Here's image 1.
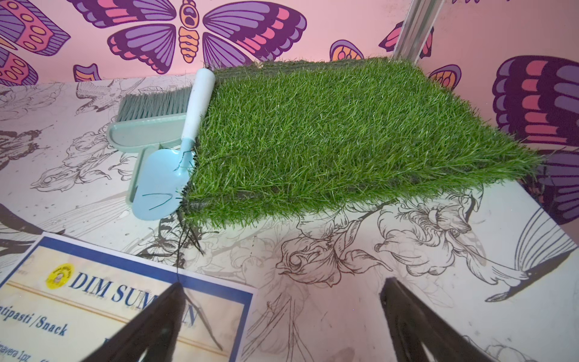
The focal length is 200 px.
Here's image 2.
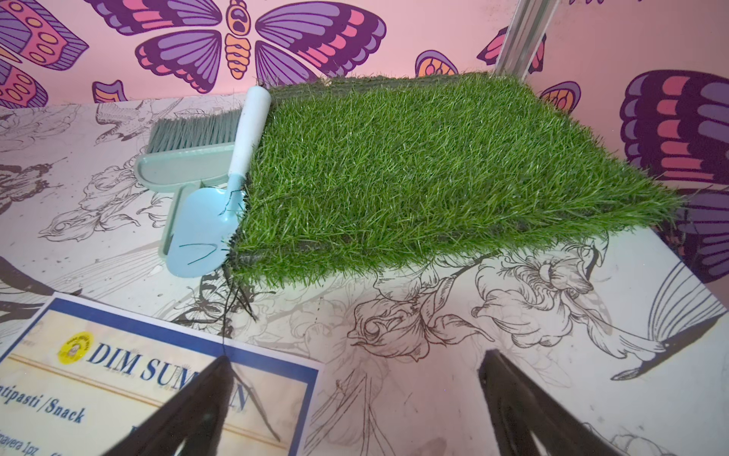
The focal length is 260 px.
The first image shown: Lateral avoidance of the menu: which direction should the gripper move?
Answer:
right
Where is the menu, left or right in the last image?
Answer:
left
